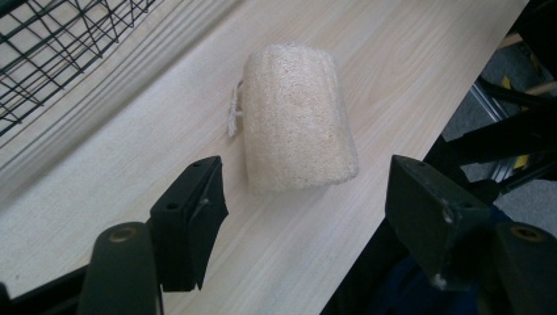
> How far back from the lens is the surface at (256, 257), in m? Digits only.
0.191
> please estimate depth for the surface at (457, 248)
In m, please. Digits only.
0.069
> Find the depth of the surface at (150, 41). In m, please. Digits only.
0.176
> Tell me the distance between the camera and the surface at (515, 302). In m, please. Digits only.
0.051
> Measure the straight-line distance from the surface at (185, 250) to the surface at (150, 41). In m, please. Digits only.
0.153
